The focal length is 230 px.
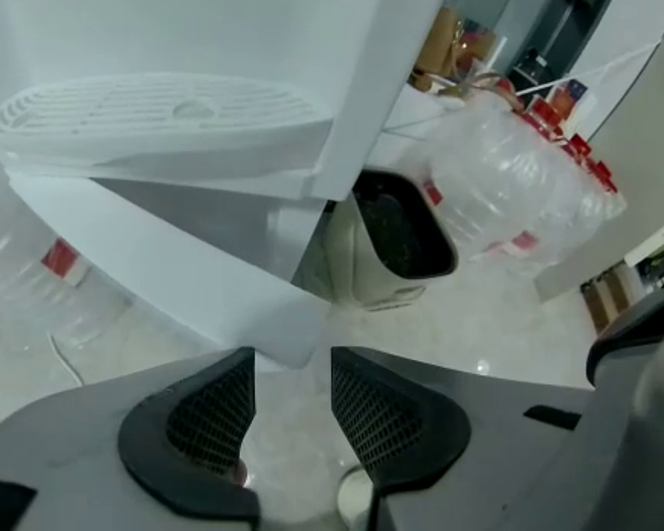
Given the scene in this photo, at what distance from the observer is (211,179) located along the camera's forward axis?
11.5 cm

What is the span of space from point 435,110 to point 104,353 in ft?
2.866

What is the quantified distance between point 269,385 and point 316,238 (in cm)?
36.1

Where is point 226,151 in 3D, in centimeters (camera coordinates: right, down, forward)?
(-5.1, -5.6, 9.6)

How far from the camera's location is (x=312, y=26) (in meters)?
0.072

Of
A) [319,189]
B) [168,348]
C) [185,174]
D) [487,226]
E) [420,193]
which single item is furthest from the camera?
[420,193]

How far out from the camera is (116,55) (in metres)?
0.059

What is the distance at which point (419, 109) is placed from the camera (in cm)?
42.8

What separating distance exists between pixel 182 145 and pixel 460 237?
532 millimetres

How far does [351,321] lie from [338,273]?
127 mm

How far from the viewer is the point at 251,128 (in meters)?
0.088

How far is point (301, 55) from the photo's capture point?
84mm

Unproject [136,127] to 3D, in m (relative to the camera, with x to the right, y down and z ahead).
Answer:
(-0.088, -0.063, 0.071)

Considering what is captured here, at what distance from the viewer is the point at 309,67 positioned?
3.50 inches

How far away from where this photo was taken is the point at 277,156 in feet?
0.360

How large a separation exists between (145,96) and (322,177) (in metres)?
0.108

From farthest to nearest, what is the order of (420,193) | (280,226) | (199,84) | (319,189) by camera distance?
(420,193) > (280,226) > (319,189) > (199,84)

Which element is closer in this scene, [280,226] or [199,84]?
[199,84]

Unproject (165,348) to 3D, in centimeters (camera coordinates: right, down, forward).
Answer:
(-32.0, 17.6, 37.6)

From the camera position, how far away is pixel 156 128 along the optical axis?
0.240 ft

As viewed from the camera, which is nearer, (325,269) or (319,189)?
(319,189)

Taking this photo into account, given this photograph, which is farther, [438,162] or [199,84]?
[438,162]

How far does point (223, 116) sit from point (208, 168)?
0.032m
